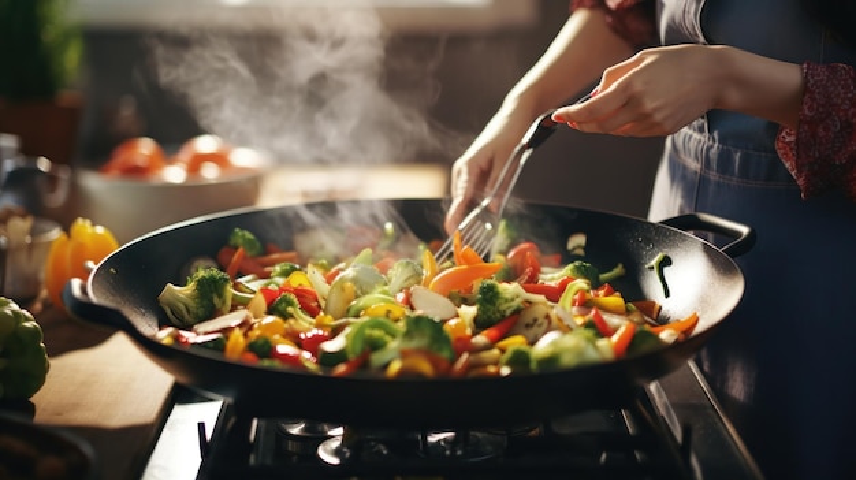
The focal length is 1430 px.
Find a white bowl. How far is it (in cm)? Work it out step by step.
Pixel: (159, 198)
Endpoints: (75, 207), (260, 190)
Span in the image = √((260 − 75)² + (207 − 190)²) = 186 px
Physical span ≈ 20.1 cm
Distance = focal length × physical span ÷ span in the image = 1430 × 20.1 ÷ 186 = 154.5 cm
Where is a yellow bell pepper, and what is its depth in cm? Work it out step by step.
Pixel: (75, 256)
Endpoints: (47, 289), (101, 226)
Span in the image = √((101 − 47)² + (289 − 226)²) = 83 px
Physical span ≈ 7.7 cm
Distance = focal length × physical span ÷ span in the image = 1430 × 7.7 ÷ 83 = 132.7 cm
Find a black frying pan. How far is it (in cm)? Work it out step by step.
Pixel: (424, 397)
Endpoints: (74, 315), (736, 304)
Span in the image = √((736 − 74)² + (315 − 304)²) = 662 px
Physical span ≈ 46.1 cm
Distance = focal length × physical span ÷ span in the image = 1430 × 46.1 ÷ 662 = 99.6 cm
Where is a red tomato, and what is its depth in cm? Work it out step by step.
Pixel: (136, 157)
Endpoints: (101, 166), (164, 153)
Span in the image = √((164 − 101)² + (166 − 153)²) = 64 px
Physical span ≈ 7.5 cm
Distance = focal length × physical span ÷ span in the image = 1430 × 7.5 ÷ 64 = 167.6 cm
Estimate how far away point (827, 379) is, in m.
1.21
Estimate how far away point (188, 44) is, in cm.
210.8
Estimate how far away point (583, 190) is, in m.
2.16
